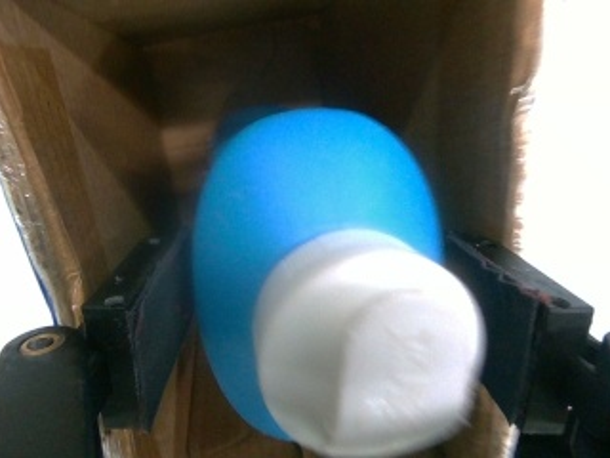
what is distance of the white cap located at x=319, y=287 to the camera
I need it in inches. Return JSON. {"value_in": 2.4}
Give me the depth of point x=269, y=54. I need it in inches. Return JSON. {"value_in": 9.1}
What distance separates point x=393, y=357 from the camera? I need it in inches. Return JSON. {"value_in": 2.3}
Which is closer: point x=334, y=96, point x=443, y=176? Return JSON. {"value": "point x=443, y=176"}
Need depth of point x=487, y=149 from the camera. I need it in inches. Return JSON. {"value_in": 4.2}
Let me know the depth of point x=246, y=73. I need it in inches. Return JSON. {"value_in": 9.1}
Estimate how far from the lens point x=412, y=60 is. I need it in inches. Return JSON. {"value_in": 5.0}
